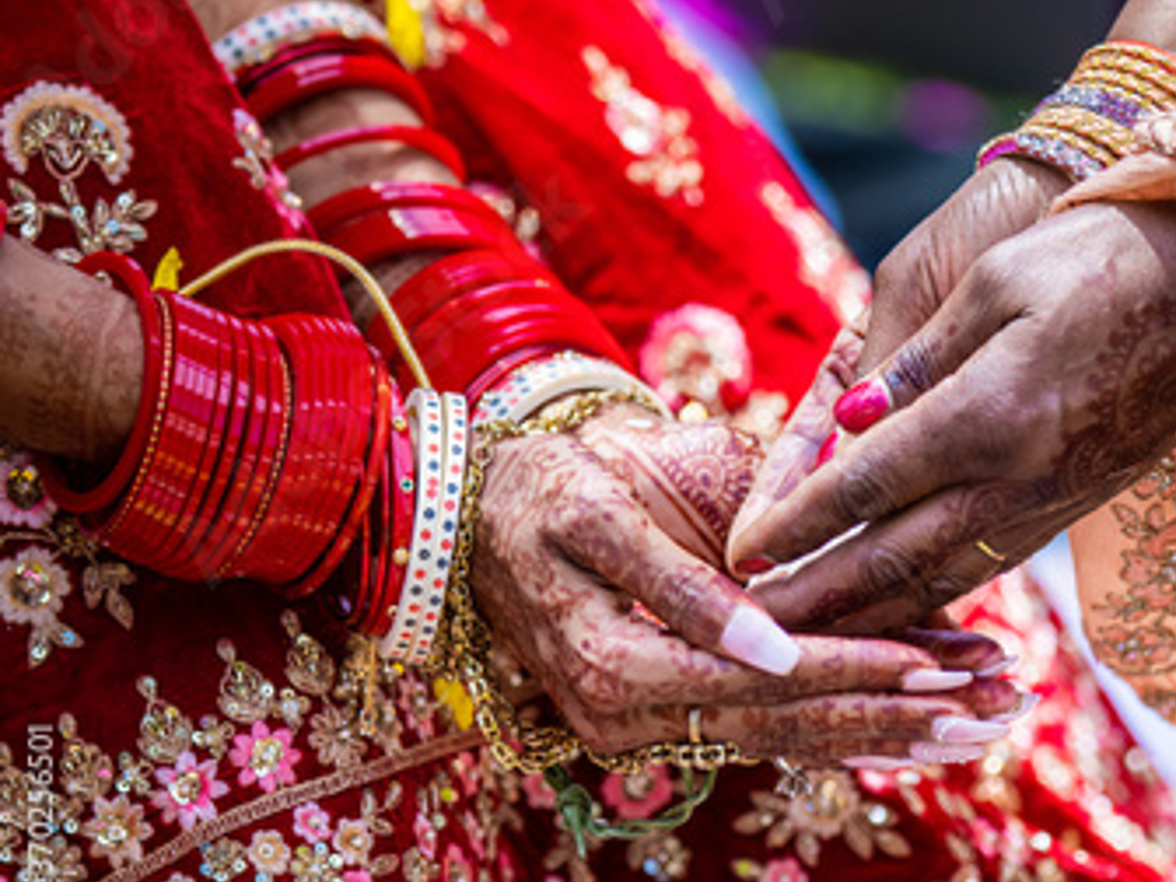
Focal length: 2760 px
As far as I can tell, the pink bangle located at (x=369, y=138) is 72cm from the camera.
The distance from the camera to the white bangle located at (x=432, y=523) is 63cm.
The vector from the beaded bracelet located at (x=1107, y=106) to the pink bangle located at (x=369, y=138) has a length of 20cm.
As far as I can tell, the red bangle located at (x=194, y=439) is 59cm from the camera.
